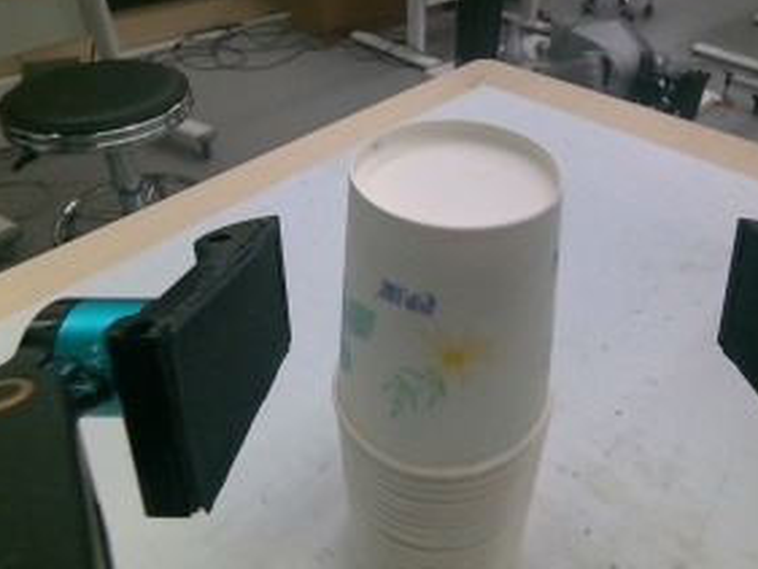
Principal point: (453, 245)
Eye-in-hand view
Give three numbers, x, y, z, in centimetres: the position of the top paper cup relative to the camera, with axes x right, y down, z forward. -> (0.0, -1.5, 14.3)
